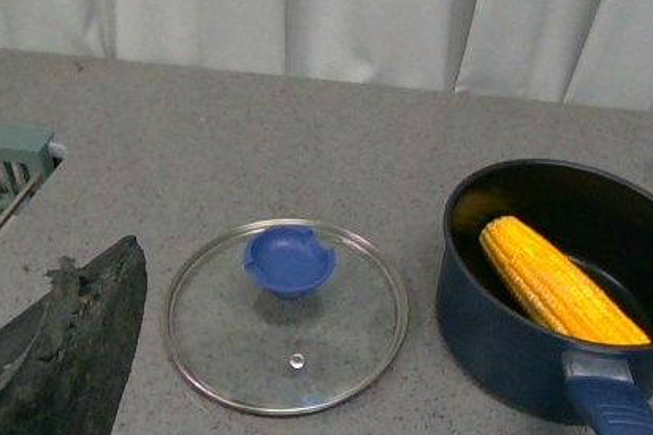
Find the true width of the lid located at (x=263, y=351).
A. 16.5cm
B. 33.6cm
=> A. 16.5cm
